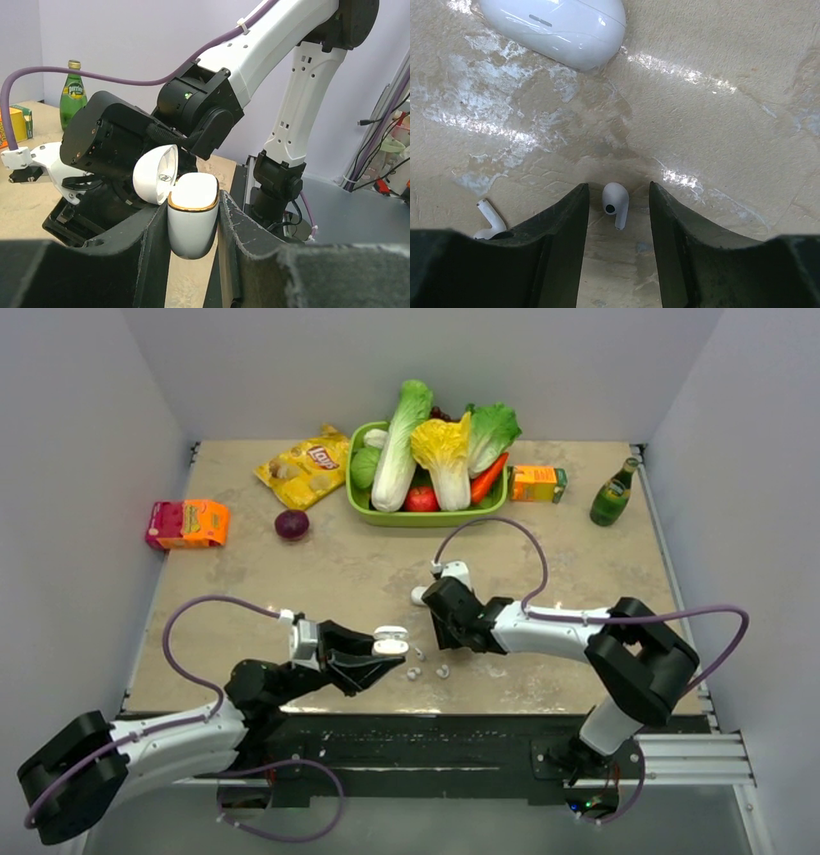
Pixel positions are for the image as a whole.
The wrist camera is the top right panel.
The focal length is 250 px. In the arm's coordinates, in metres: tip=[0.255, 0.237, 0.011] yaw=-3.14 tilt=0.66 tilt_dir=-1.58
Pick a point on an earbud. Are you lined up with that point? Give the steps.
Earbud: at (615, 201)
Spot straight below the gripper: (617, 188)
Gap right in the picture ≈ -0.002 m
Gap up in the picture ≈ -0.006 m
Picture right, in the arm's axes = (cos(yaw), sin(yaw)) = (cos(-3.14), sin(-3.14)) = (-1.000, -0.002)
Picture up, in the arm's axes = (-sin(yaw), cos(yaw)) = (0.002, -1.000)
Move = gap right * picture right + gap up * picture up = -0.002 * (-1.000, -0.002) + (-0.006) * (0.002, -1.000) = (0.002, 0.006) m
Target = tip + move = (0.255, 0.237) + (0.002, 0.006) = (0.257, 0.243) m
Length of the move = sqrt(0.002^2 + 0.006^2) = 0.006 m
Lined up (within 0.02 m)? 0.006 < 0.02, so yes
